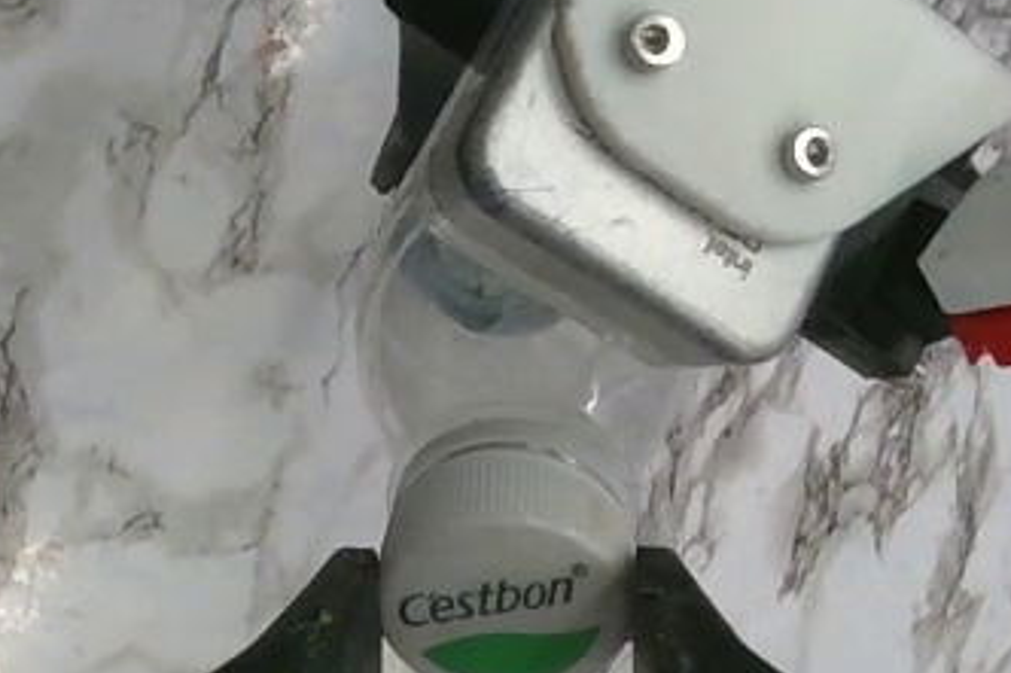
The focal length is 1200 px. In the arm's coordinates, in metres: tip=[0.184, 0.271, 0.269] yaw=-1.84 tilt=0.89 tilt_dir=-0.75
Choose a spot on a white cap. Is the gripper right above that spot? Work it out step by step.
White cap: pixel (507, 549)
Spot straight below the gripper: (510, 578)
Offset right in the image ≈ -0.006 m
Offset up in the image ≈ 0.007 m
Image right, in the arm's axes = (cos(yaw), sin(yaw)) = (cos(-1.84), sin(-1.84)) = (-0.266, -0.964)
Image up, in the arm's axes = (-sin(yaw), cos(yaw)) = (0.964, -0.266)
Move = offset right * image right + offset up * image up = -0.006 * (-0.266, -0.964) + 0.007 * (0.964, -0.266) = (0.008, 0.004) m
Target = tip + move = (0.184, 0.271) + (0.008, 0.004) = (0.192, 0.275) m
Length of the move = sqrt(0.008^2 + 0.004^2) = 0.009 m
Lined up (within 0.02 m)? 0.009 < 0.02, so yes
